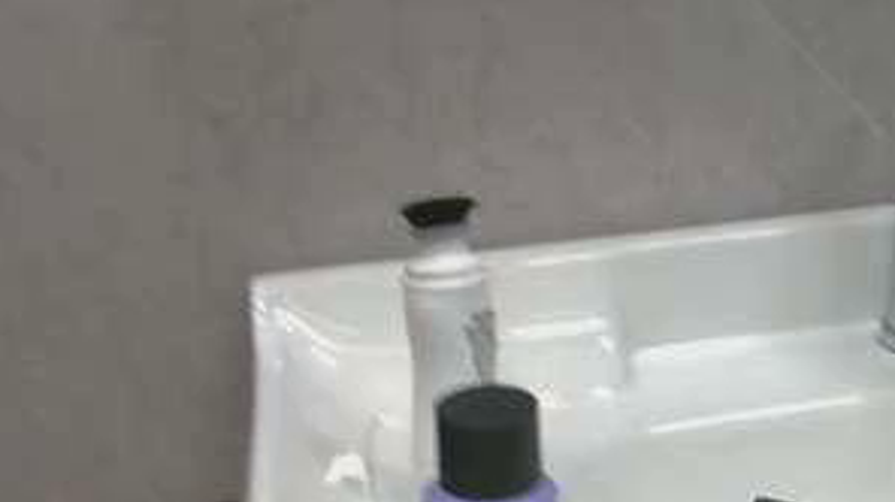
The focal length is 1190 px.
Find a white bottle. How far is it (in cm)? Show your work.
Position in the image: (449, 297)
Endpoints: (408, 338), (493, 333)
Apparent size = √((493 − 408)² + (338 − 333)²) = 85 px
Physical size ≈ 3.7 cm
Depth = focal length × physical size ÷ apparent size = 1190 × 3.7 ÷ 85 = 51.8 cm
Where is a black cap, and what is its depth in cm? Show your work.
Position in the image: (488, 421)
Endpoints: (486, 385), (491, 500)
Apparent size = √((491 − 486)² + (500 − 385)²) = 115 px
Physical size ≈ 3.7 cm
Depth = focal length × physical size ÷ apparent size = 1190 × 3.7 ÷ 115 = 38.3 cm
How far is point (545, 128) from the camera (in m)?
0.699
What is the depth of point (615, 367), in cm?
67.9
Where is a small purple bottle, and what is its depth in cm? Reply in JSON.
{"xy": [488, 497], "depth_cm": 36.8}
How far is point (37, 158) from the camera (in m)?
0.668
